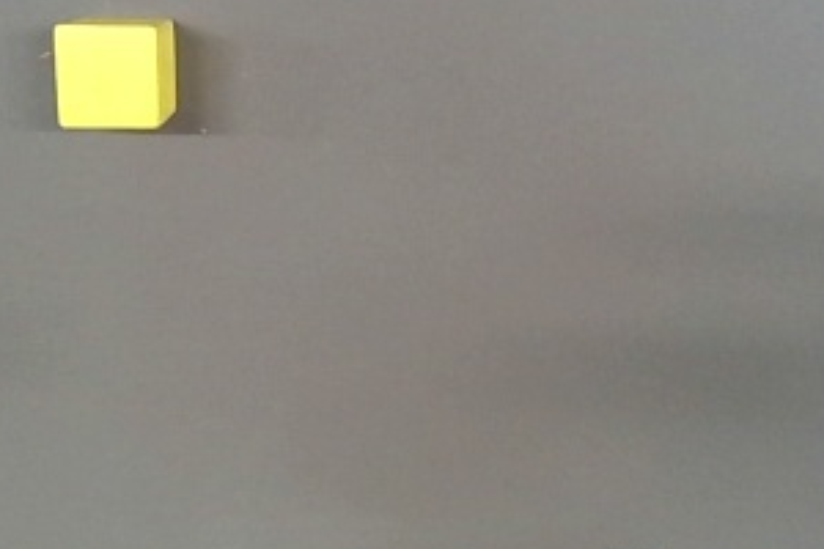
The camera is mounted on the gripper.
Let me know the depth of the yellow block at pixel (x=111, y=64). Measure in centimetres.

50.5 cm

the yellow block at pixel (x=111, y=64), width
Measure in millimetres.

56 mm

